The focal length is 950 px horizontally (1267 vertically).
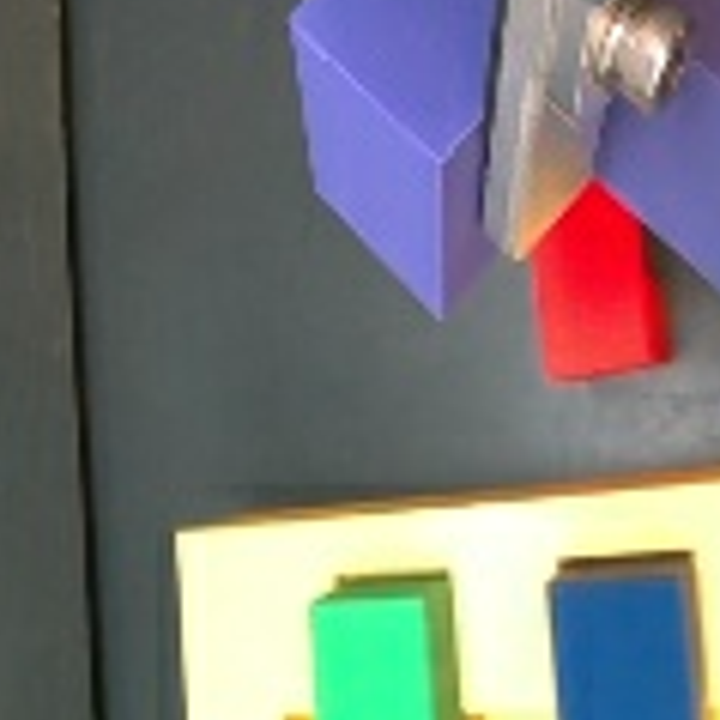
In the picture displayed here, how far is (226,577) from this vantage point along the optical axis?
1.076ft

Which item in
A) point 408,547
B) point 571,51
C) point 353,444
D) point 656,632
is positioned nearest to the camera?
point 571,51

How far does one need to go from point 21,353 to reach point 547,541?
0.754 feet

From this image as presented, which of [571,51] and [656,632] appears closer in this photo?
[571,51]

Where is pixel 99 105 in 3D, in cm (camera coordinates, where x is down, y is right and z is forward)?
(-8.4, -11.4, 41.5)

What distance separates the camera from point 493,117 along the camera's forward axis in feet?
0.470

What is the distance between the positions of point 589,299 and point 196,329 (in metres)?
0.184

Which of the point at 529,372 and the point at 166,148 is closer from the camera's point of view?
the point at 529,372

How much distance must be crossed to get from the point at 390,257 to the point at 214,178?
0.239m

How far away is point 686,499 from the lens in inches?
10.73

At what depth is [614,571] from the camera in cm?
26.1

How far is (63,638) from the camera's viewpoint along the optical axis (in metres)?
0.398

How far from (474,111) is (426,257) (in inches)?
0.87

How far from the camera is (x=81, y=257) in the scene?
16.46 inches

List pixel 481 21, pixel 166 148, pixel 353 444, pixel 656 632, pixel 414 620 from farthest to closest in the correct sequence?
pixel 166 148
pixel 353 444
pixel 414 620
pixel 656 632
pixel 481 21

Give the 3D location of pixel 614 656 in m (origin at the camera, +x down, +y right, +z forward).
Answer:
(0.059, 0.068, 0.254)

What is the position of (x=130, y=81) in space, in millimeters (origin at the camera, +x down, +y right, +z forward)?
(-91, -100, 410)

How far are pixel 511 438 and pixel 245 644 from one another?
0.109 meters

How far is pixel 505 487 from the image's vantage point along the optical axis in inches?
13.65

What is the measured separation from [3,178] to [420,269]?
289mm

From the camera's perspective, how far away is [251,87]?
15.24 inches

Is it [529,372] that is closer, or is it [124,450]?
[529,372]

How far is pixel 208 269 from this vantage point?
0.394m
